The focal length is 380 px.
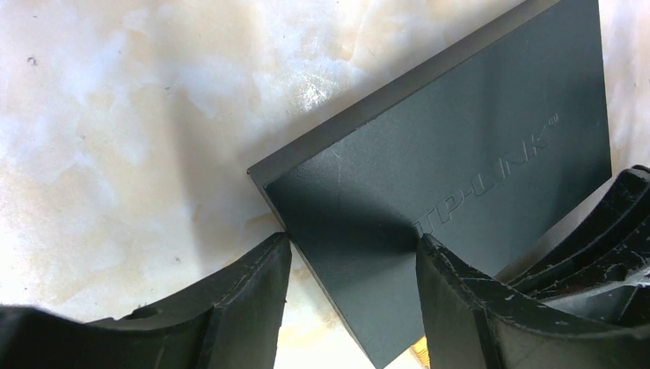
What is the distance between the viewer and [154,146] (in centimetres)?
12.7

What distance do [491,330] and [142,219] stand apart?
113 mm

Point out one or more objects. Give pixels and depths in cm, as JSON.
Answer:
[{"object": "switch", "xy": [462, 185], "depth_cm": 14.9}]

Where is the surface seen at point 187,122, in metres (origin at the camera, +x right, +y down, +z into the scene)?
(-0.045, -0.020, 0.129)

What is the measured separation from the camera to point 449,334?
0.312 ft

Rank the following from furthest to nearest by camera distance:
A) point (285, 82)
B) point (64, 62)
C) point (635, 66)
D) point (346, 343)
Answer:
point (635, 66)
point (346, 343)
point (285, 82)
point (64, 62)

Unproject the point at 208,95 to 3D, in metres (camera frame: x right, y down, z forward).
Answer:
(-0.039, -0.029, 0.129)

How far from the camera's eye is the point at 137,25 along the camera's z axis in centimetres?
11.7

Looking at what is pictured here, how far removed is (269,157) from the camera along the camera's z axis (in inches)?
5.51

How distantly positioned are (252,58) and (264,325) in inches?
3.40

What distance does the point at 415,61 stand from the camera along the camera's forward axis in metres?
0.16

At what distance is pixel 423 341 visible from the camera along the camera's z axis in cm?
19.9

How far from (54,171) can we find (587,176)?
0.724 ft

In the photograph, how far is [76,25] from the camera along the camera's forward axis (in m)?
0.11

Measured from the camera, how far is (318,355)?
0.578 ft

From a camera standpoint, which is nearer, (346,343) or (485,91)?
(485,91)

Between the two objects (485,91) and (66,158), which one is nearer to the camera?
(66,158)

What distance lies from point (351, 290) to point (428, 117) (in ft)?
0.23
